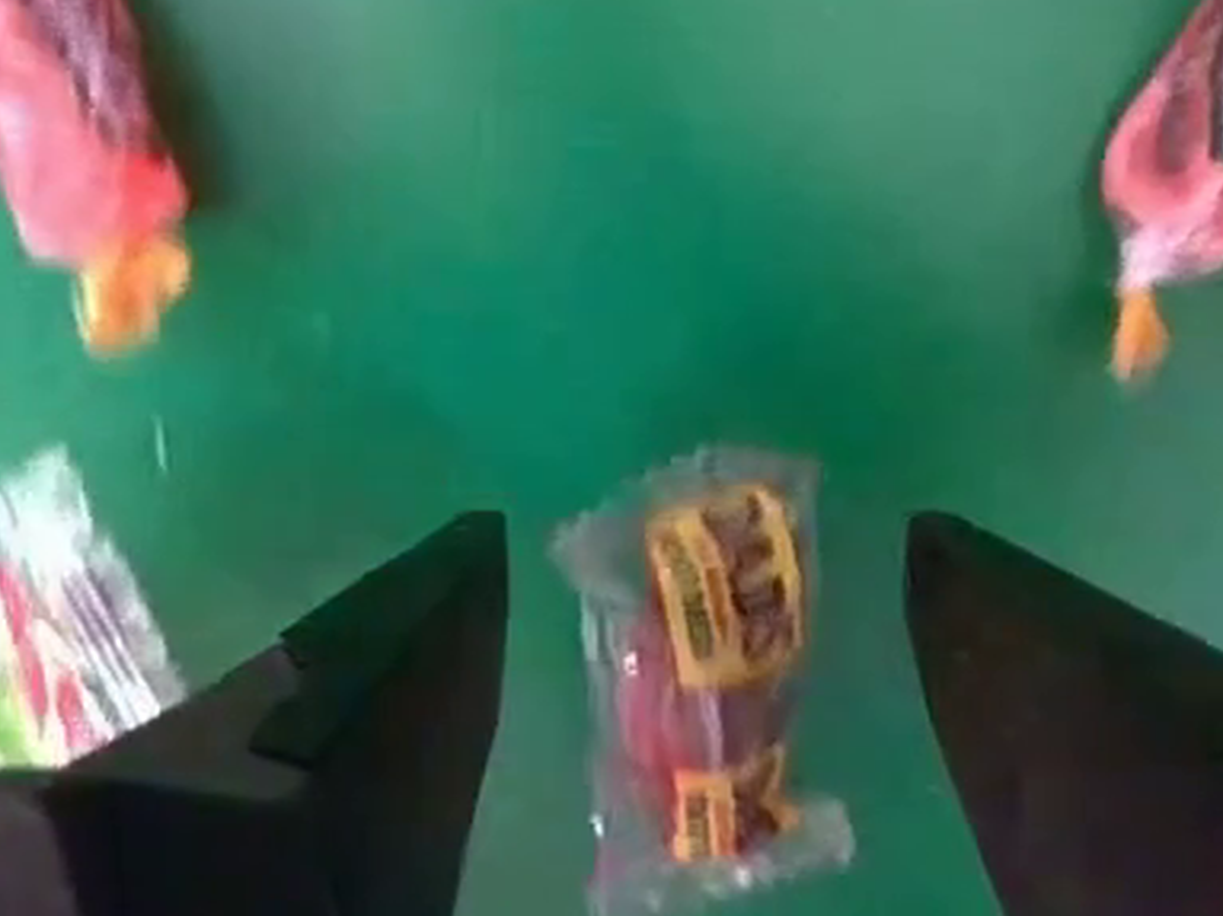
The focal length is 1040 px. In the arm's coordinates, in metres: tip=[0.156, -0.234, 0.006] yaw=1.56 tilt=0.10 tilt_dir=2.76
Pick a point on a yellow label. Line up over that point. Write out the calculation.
Yellow label: at (723, 540)
Spot straight below the gripper: (719, 557)
Offset right in the picture ≈ 0.001 m
Offset up in the picture ≈ 0.001 m
Picture right, in the arm's axes = (cos(yaw), sin(yaw)) = (cos(1.56), sin(1.56)) = (0.011, 1.000)
Picture up, in the arm's axes = (-sin(yaw), cos(yaw)) = (-1.000, 0.011)
Move = offset right * picture right + offset up * picture up = 0.001 * (0.011, 1.000) + 0.001 * (-1.000, 0.011) = (-0.001, 0.001) m
New position = tip + move = (0.156, -0.234) + (-0.001, 0.001) = (0.155, -0.233) m
Distance to move = sqrt((-0.001)^2 + 0.001^2) = 0.001 m
Lined up before moving (within 0.02 m)? 0.001 < 0.02, so yes
